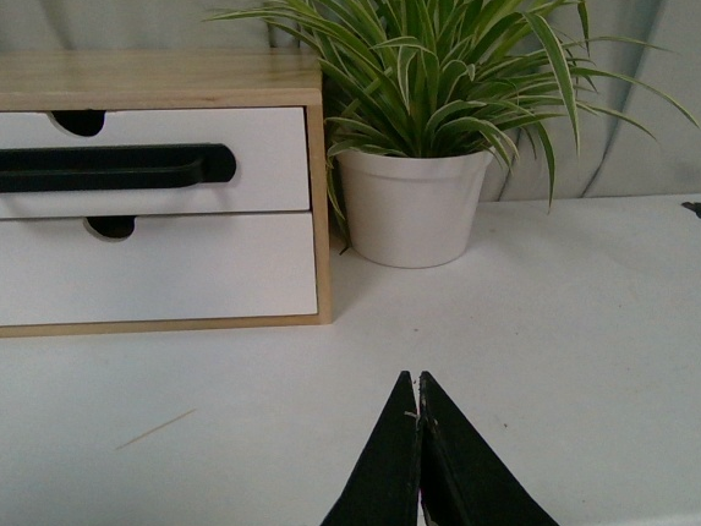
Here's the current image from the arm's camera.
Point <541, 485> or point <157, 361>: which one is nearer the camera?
point <541, 485>
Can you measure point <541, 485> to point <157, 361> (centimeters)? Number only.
31.2
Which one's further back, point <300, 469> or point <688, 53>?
point <688, 53>
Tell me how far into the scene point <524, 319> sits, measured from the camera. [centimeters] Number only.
45.9
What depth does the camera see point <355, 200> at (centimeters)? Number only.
52.3
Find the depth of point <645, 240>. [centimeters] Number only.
59.5
